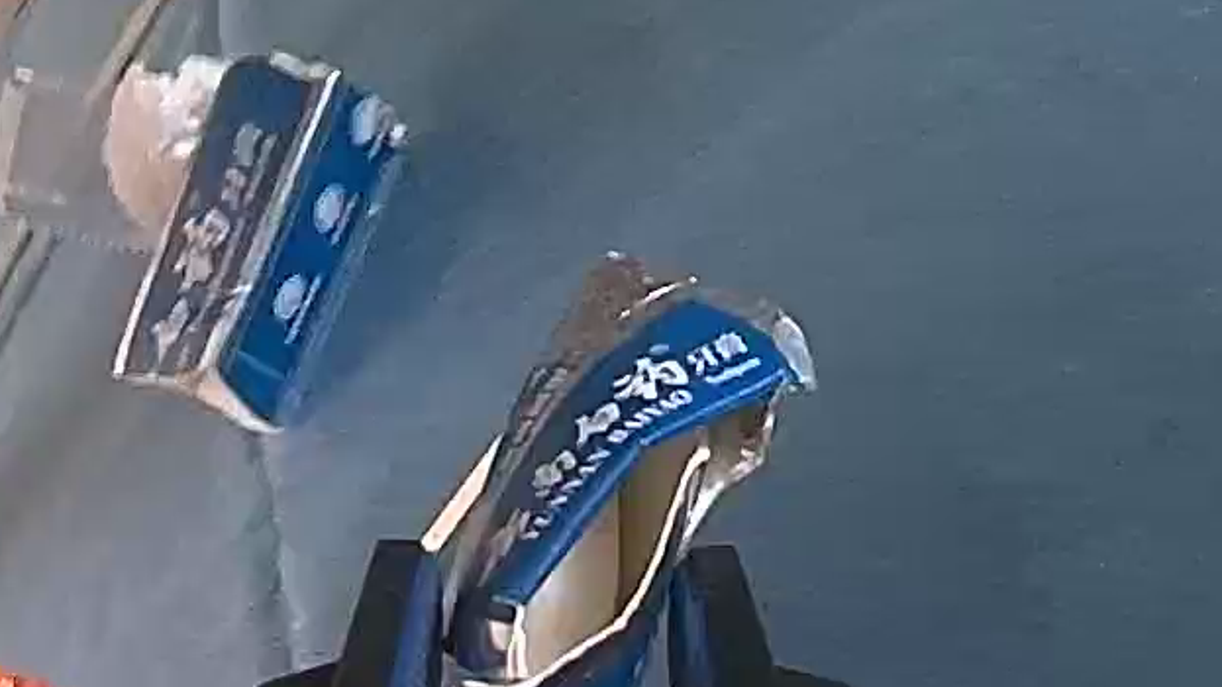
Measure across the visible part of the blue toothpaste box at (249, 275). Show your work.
Physical size ~ 8.0 cm
Edges: (202, 401), (329, 69)
Size in pixels = sqrt((329 - 202)**2 + (401 - 69)**2) = 355 px
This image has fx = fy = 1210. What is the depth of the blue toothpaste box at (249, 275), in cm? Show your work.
Depth = focal length * physical size / size in pixels = 1210 * 8.0 / 355 = 27.3 cm
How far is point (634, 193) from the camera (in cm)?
21.4
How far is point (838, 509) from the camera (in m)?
0.15
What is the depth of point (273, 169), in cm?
26.9
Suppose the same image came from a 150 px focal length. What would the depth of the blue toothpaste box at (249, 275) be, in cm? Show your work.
Depth = focal length * physical size / size in pixels = 150 * 8.0 / 355 = 3.4 cm
